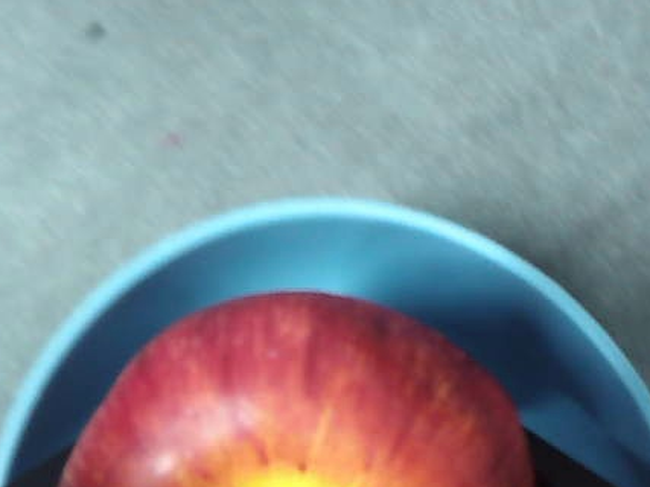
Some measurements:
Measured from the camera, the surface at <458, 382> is 0.094 m away.
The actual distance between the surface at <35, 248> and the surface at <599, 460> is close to 0.152 m.
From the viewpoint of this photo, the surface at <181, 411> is 0.087 m away.
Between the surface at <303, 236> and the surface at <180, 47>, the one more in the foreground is the surface at <303, 236>.
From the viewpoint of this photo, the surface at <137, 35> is 0.204 m away.
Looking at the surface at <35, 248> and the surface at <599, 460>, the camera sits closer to the surface at <599, 460>.
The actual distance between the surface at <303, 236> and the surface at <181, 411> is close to 0.053 m.
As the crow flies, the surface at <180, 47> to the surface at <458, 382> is 0.144 m.
